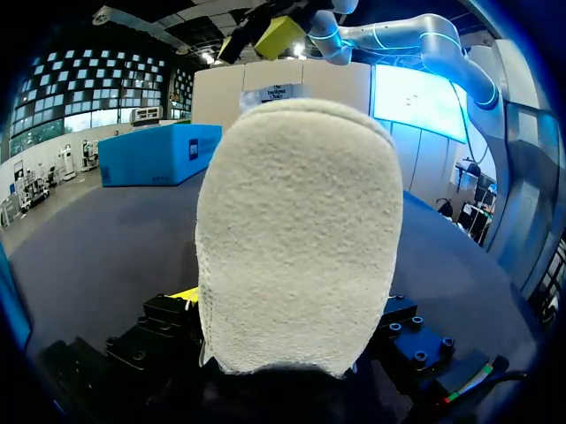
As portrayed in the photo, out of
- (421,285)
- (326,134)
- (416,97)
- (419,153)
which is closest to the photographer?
(326,134)

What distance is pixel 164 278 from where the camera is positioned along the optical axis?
0.137 metres

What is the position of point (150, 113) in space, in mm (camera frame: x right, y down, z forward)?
(-2487, -1965, 2510)

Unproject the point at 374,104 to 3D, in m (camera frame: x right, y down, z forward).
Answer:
(1.000, -1.201, 1.562)

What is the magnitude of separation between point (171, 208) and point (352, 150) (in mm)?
305

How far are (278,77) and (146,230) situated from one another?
2.380 m

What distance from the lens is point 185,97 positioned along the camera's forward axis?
4.520 meters

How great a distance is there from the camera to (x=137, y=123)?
2.391 m

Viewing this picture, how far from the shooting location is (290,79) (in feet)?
5.928

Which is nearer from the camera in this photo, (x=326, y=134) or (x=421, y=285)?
(x=326, y=134)

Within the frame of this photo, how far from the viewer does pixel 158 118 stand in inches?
105.85

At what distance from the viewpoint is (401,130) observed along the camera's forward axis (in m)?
1.792

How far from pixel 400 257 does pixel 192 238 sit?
0.250 metres

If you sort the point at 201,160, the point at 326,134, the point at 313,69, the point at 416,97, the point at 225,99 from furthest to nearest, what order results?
the point at 225,99 > the point at 313,69 > the point at 416,97 > the point at 201,160 > the point at 326,134

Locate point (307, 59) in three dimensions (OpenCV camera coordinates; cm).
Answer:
(31.2, -188.3, 164.0)

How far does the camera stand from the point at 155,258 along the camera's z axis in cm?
15.9

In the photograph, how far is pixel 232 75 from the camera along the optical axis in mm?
1936

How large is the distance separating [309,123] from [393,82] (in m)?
2.202

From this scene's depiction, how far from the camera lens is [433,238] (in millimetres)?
235

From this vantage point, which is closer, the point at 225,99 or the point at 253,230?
the point at 253,230

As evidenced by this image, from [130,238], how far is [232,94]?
8.348ft
